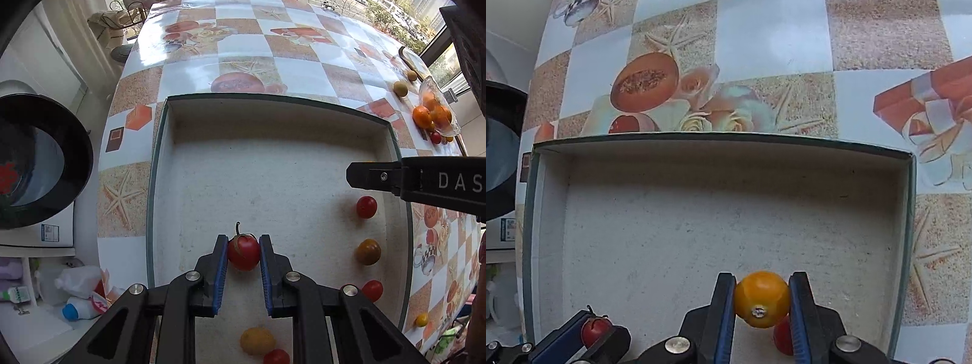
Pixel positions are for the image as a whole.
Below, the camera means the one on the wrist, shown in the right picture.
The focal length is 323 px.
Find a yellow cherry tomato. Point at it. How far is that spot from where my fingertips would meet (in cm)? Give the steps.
Where the fingertips would meet: at (762, 291), depth ≈ 12.9 cm
Yellow cherry tomato: at (762, 298), depth ≈ 10.4 cm
Forward = object depth - fingertip depth = 10.4 - 12.9 = -2.5 cm
Right of the fingertips ≈ 0.0 cm
Down from the fingertips ≈ -0.5 cm
Total distance = √(forward² + right² + down²) = √((-2.5)² + 0.0² + (-0.5)²) = 2.5 cm
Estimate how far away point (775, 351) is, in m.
0.148
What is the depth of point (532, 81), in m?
0.227
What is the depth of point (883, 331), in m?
0.130
